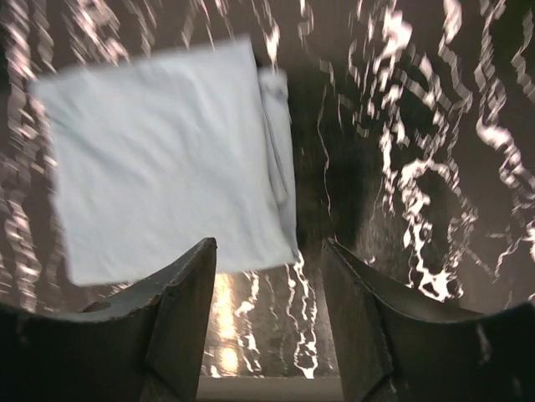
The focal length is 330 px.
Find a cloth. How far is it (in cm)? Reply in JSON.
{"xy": [171, 141], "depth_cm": 33.8}
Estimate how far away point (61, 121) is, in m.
0.355
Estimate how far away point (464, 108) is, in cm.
31.4
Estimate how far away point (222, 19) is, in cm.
35.8
